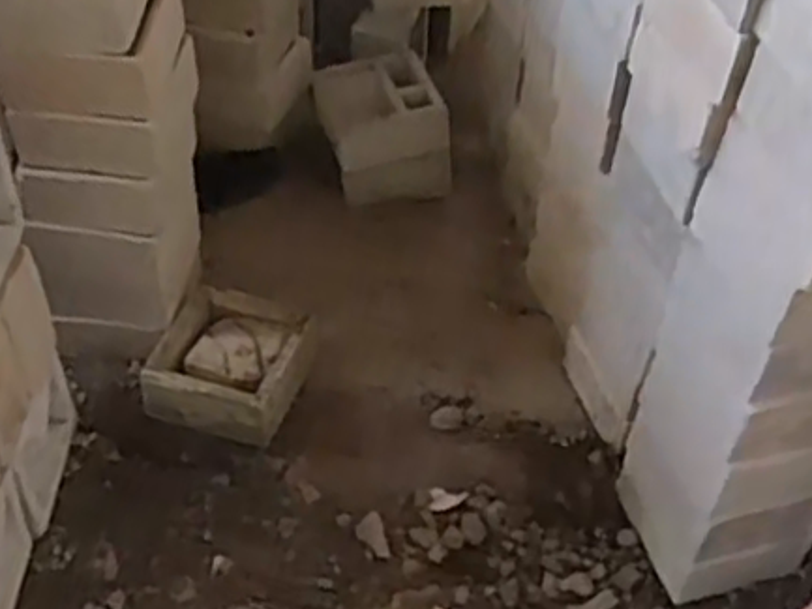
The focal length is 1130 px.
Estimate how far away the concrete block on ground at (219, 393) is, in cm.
175.5
